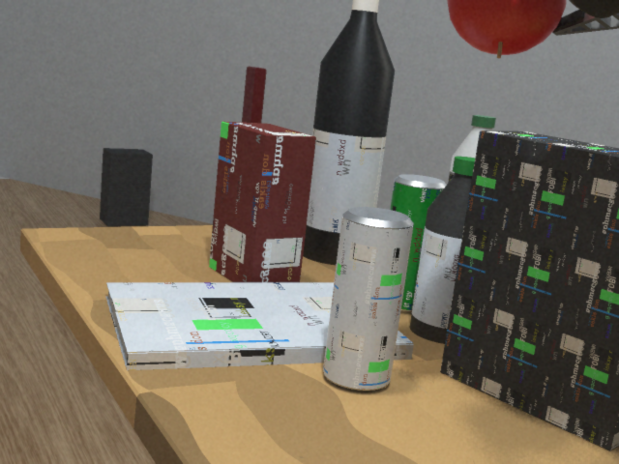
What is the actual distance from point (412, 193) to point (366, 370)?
228 millimetres

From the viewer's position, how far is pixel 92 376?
2.251 metres

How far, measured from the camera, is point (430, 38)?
3573 millimetres

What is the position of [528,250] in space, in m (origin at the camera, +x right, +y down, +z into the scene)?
(0.161, 0.014, 0.567)

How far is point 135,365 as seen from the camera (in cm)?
57.5

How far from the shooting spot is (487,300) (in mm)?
596

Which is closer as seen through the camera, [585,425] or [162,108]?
[585,425]

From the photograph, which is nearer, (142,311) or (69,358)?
(142,311)

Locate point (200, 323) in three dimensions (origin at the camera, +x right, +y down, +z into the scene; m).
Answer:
(-0.091, 0.076, 0.644)

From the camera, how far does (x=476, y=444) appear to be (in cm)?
52.3

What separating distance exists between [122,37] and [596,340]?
13.479 feet

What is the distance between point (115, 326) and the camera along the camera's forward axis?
652 millimetres

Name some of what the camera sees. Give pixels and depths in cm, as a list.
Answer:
- can [367, 298]: 55.9 cm
- bottle [348, 129]: 88.0 cm

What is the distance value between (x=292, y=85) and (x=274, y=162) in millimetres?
3219

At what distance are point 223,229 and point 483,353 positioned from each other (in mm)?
328

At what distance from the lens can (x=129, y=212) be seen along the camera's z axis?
156.11 inches

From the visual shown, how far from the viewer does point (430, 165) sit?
3675 mm
